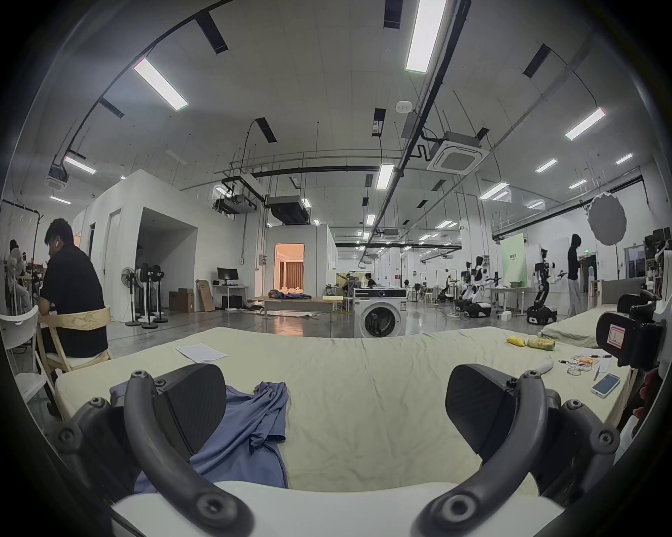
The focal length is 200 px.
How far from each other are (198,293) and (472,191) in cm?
1020.7

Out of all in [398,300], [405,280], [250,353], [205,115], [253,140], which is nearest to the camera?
[250,353]

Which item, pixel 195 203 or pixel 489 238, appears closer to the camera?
pixel 195 203

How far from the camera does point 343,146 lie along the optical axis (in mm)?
5737

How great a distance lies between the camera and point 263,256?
7074 mm

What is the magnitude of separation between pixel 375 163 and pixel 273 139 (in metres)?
3.622

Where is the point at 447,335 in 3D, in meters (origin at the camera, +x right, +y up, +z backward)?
(0.681, -0.414, -1.059)

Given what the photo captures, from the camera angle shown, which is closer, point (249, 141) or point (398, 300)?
point (398, 300)

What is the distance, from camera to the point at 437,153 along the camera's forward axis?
3.087 metres

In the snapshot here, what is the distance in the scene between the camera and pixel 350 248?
8.446 m

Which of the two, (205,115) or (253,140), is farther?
(253,140)

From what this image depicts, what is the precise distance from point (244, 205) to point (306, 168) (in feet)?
8.694

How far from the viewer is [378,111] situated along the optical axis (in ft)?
13.561

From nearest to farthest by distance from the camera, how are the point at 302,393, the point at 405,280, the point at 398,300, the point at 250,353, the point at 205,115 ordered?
the point at 302,393
the point at 250,353
the point at 398,300
the point at 205,115
the point at 405,280

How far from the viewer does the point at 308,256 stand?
23.668 ft

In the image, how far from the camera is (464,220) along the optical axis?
6611mm

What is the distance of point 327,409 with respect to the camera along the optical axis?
0.437m

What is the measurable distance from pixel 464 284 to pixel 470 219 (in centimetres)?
274.8

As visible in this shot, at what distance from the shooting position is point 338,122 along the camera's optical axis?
4655 mm

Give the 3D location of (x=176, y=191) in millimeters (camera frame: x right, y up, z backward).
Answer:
(-3967, 1918, -3673)

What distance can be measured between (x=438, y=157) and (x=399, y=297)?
9.838ft

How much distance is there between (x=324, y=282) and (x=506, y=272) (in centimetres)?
595.1

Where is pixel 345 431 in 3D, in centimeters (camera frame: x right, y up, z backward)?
(2.1, -36.4, -34.9)
